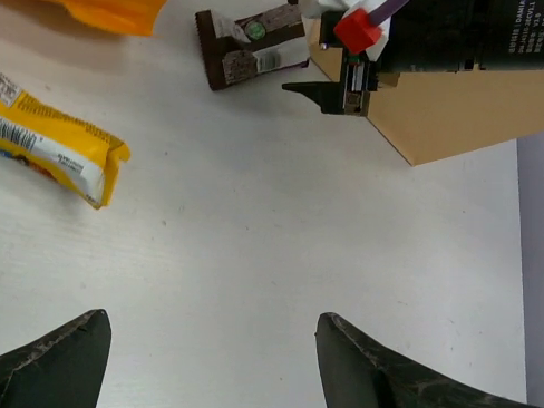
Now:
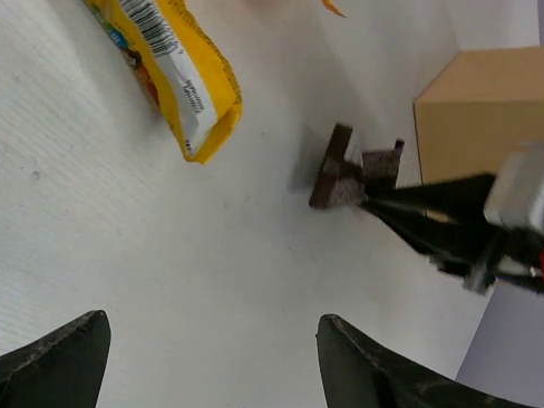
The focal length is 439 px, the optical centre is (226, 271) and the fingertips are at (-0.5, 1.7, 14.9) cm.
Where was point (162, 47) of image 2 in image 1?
[27, 142]
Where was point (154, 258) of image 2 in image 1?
[123, 291]
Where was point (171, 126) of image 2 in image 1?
[74, 191]
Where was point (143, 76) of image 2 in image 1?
[35, 167]
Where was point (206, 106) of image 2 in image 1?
[84, 164]
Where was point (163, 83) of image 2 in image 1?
[48, 165]
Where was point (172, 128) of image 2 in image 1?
[75, 192]
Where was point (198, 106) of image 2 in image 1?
[78, 167]
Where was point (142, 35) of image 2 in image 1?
[12, 142]
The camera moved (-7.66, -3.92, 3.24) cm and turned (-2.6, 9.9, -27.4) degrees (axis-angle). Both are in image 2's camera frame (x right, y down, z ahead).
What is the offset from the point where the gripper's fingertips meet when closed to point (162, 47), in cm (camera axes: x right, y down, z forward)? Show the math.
Same point in image 1: (27, 142)
Lens distortion: small
Corrected for the turn = (27, 142) rotated by (2.6, -9.9, 27.4) degrees = (24, 4)
Disparity in x = 24 - 162 = -138 px
Pixels from centre = 24 - 226 = -202 px
Depth = (focal length * move right - pixels from centre * move ahead) / disparity = (439 * (-7.66) - (-202) * 3.24) / (-138) = (-3362.74 - (-654.48)) / (-138) = -2708.26 / (-138) = 19.6 cm
Right of the camera = (x - centre x) * depth / focal length = (162 - 226) * 19.6 / 439 = -2.9 cm
Down from the camera = (y - centre y) * depth / focal length = (47 - 271) * 19.6 / 439 = -10.0 cm
From the fingertips = (right, down, depth) - fingertips = (-2.9, -10.0, 19.6) - (-0.5, 1.7, 14.9) = (-2.4, -11.7, 4.7) cm
Between the fingers? no
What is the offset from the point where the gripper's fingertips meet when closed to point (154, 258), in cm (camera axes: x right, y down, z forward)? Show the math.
Same point in image 1: (123, 291)
Lens distortion: small
Corrected for the turn = (123, 291) rotated by (2.6, -9.9, 27.4) degrees = (49, 201)
Disparity in x = 49 - 154 = -105 px
Pixels from centre = 49 - 226 = -177 px
Depth = (focal length * move right - pixels from centre * move ahead) / disparity = (439 * (-7.66) - (-177) * 3.24) / (-105) = (-3362.74 - (-573.48)) / (-105) = -2789.26 / (-105) = 26.6 cm
Right of the camera = (x - centre x) * depth / focal length = (154 - 226) * 26.6 / 439 = -4.4 cm
Down from the camera = (y - centre y) * depth / focal length = (258 - 271) * 26.6 / 439 = -0.8 cm
From the fingertips = (right, down, depth) - fingertips = (-4.4, -0.8, 26.6) - (-0.5, 1.7, 14.9) = (-3.9, -2.5, 11.7) cm
Between the fingers? no
